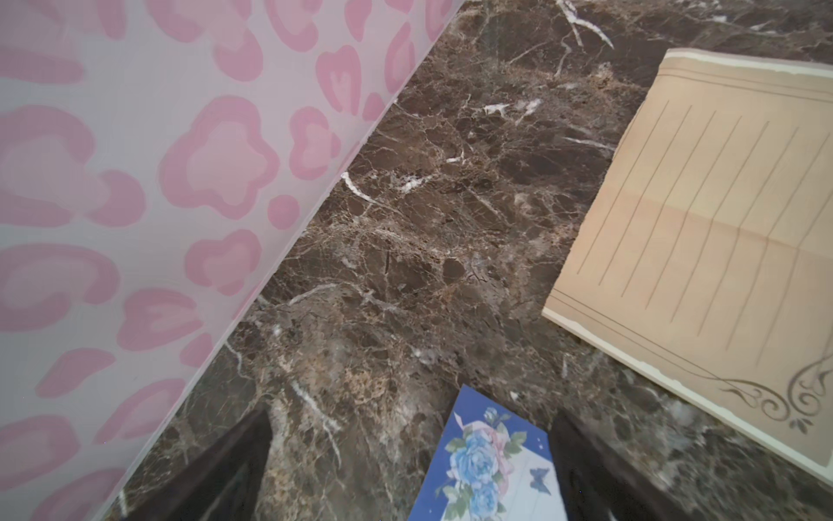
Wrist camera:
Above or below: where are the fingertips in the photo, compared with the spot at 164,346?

Below.

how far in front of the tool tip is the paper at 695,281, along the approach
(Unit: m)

0.075 m.

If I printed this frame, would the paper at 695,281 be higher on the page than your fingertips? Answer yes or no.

Yes.

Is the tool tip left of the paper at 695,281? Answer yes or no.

Yes.

